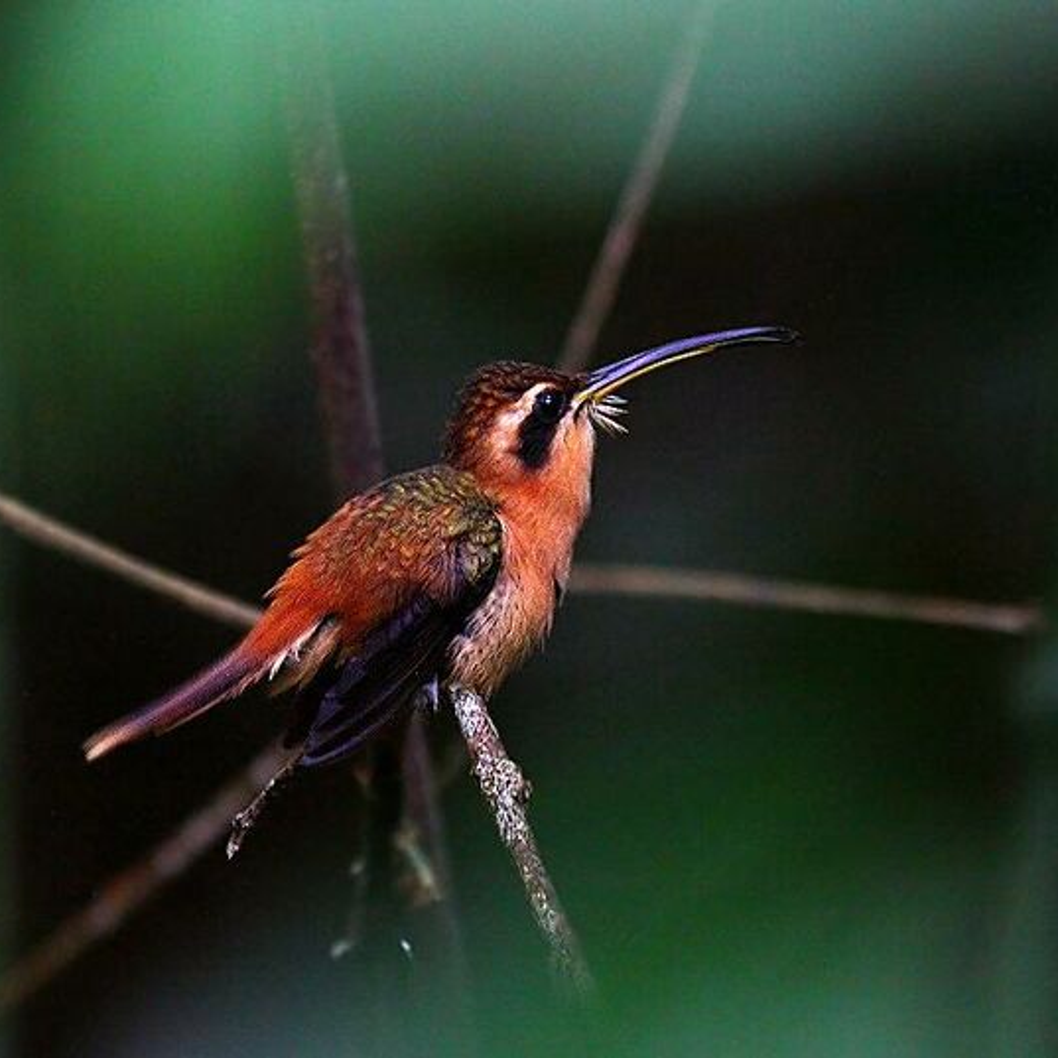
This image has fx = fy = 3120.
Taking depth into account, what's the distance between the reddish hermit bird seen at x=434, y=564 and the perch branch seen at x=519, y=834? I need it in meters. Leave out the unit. 0.065
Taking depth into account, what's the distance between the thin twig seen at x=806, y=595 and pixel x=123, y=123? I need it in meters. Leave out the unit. 0.100
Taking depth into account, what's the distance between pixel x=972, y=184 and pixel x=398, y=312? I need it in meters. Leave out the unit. 0.093
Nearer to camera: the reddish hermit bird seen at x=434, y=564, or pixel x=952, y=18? reddish hermit bird seen at x=434, y=564
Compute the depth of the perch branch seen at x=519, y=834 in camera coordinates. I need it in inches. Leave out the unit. 11.9
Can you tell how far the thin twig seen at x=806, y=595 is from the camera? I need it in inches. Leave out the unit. 14.4
